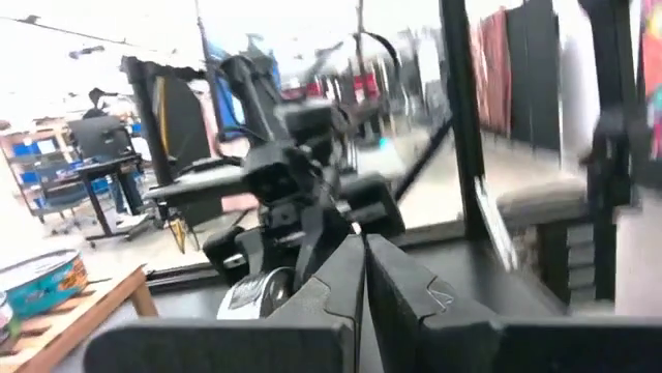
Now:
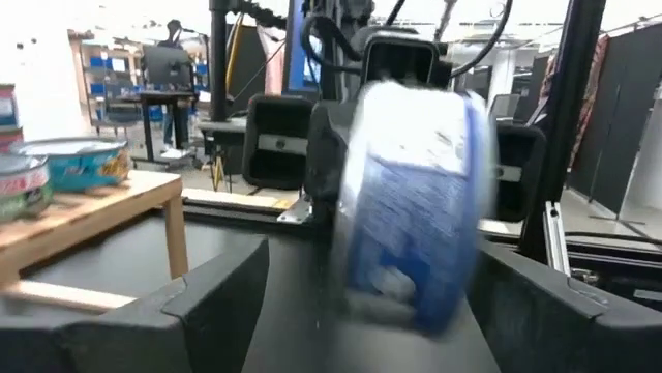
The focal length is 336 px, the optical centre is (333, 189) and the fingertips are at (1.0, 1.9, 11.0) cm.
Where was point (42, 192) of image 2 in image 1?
[9, 328]
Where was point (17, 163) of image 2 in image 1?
out of view
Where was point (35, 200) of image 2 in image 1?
[4, 339]
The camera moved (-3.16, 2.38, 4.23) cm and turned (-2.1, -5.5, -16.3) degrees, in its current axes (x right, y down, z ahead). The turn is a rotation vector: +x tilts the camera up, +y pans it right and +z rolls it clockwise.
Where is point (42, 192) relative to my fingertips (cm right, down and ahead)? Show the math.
Match in image 1: (9, 328)
Lens distortion: small
Without the rotation = (9, 328) rotated by (2.1, 5.5, 16.3) degrees = (47, 220)
Parallax in y = 220 − 192 = 28 px
Pixels from centre = 220 − 189 = 31 px
Depth = (focal length × move down − pixels from centre × move ahead) / parallax = (336 × 2.38 − 31 × 4.23) / 28 = (799.68 − 131.13) / 28 = 668.55 / 28 = 23.9 cm
Right of the camera ≈ -21.0 cm
Down from the camera ≈ 0.2 cm
From the fingertips = (right, down, depth) − fingertips = (-21.0, 0.2, 23.9) − (1.0, 1.9, 11.0) = (-22.0, -1.7, 12.9) cm
If I closed now, would that point be between the fingertips? no
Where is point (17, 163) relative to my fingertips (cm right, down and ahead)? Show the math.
Match in image 1: out of view, so can't triangulate
Estimated depth ≈ 23.2 cm
Right of the camera ≈ -22.2 cm
Down from the camera ≈ -1.9 cm
From the fingertips = (right, down, depth) − fingertips = (-22.2, -1.9, 23.2) − (1.0, 1.9, 11.0) = (-23.2, -3.8, 12.2) cm
If I closed now, would that point be between the fingertips? no
